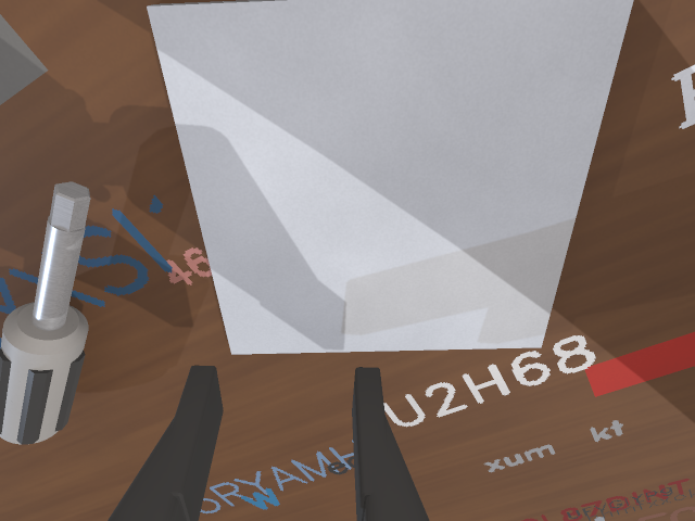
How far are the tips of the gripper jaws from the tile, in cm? It measures 7.2 cm.
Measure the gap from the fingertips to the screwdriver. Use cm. Around 7.2 cm, I'd say.
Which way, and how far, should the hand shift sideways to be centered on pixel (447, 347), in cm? Around 5.2 cm to the right.
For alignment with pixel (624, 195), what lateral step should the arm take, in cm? Best guess: 9.5 cm to the right.
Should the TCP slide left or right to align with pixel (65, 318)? Easy: left.
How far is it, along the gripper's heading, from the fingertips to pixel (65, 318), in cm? Pixel (65, 318) is 1.5 cm ahead.
